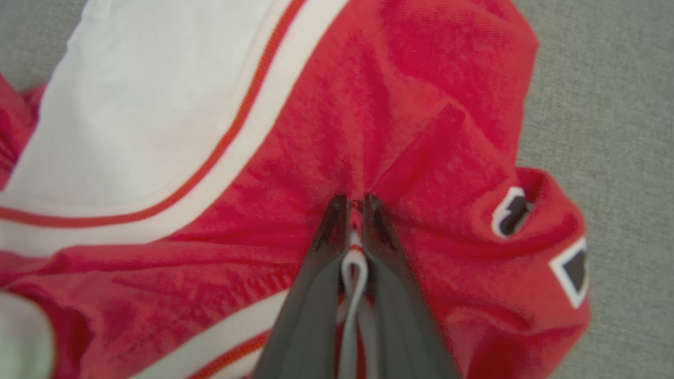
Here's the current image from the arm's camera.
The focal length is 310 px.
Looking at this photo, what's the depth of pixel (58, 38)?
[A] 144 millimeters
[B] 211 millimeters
A
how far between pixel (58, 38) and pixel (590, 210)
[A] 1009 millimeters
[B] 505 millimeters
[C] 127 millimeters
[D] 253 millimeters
D
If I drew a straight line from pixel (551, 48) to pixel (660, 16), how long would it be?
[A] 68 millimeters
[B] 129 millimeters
A
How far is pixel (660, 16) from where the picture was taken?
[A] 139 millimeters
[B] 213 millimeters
A
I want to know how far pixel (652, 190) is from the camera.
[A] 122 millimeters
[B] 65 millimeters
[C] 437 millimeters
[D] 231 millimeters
A
